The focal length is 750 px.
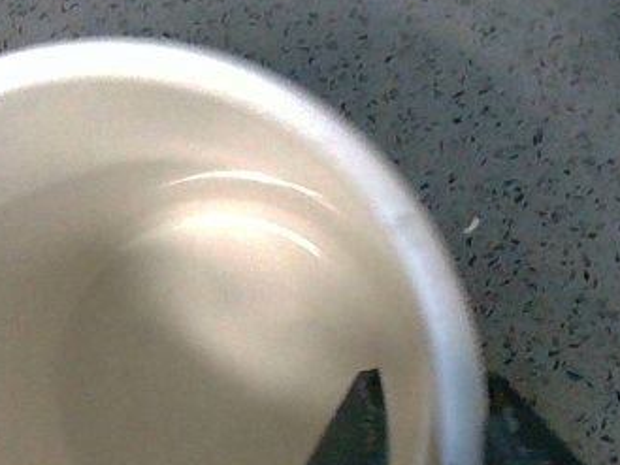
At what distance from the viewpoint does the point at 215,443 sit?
0.523 feet

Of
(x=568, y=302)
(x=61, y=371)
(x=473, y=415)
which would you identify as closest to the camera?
(x=473, y=415)

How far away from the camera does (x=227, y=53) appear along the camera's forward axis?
199 mm

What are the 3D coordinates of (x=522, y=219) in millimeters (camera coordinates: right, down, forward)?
(53, -3, 186)

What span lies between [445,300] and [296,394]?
8.2 centimetres

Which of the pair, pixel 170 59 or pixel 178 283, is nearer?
pixel 170 59

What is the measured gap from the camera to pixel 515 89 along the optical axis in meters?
0.192

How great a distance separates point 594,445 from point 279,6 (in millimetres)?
137

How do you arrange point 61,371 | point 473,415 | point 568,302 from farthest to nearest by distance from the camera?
point 568,302 > point 61,371 > point 473,415

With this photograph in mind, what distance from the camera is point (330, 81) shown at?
7.70 inches

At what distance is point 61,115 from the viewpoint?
4.02 inches

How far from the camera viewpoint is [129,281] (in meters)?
0.164

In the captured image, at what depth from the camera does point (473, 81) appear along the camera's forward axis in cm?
19.3

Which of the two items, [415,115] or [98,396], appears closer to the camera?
[98,396]

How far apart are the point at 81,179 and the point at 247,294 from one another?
0.162 ft

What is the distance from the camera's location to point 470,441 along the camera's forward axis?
84 millimetres

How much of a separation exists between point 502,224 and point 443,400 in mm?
109

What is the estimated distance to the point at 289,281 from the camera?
0.165m

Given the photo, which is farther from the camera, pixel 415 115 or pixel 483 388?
pixel 415 115

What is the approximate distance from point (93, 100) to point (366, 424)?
5.5cm

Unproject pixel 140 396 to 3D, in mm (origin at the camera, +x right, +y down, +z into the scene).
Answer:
(-36, 35, 161)

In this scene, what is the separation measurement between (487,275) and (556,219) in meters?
0.023

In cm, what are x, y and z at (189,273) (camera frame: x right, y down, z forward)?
(-2.6, 0.9, 16.4)
